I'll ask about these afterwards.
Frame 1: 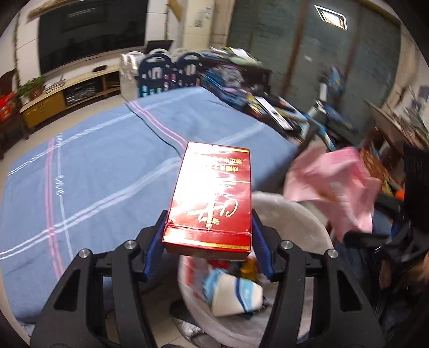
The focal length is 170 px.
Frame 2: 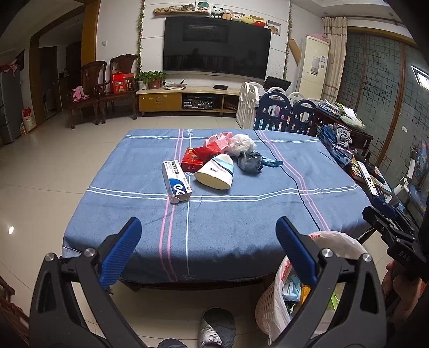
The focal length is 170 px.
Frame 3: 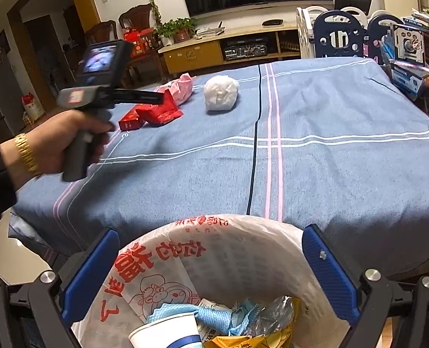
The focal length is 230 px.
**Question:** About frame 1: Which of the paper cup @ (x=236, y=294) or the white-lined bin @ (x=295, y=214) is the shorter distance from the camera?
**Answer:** The paper cup

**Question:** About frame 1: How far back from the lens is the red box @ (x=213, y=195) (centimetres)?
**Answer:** About 11.2cm

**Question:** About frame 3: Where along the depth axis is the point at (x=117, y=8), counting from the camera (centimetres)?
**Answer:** About 223.1cm

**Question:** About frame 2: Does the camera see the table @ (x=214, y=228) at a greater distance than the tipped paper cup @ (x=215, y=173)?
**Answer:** No

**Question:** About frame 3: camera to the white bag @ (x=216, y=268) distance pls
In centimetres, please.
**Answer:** About 26.0cm

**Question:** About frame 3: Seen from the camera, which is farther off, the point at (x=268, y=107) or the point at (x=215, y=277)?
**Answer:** The point at (x=268, y=107)

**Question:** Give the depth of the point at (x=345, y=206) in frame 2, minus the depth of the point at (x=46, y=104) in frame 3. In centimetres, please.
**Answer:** -306.5cm

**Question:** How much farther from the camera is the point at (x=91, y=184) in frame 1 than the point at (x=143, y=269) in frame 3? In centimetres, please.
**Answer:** 3.8cm

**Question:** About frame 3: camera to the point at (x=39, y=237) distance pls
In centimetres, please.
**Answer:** About 39.8cm

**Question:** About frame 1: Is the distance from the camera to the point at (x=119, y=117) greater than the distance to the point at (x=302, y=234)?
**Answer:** Yes

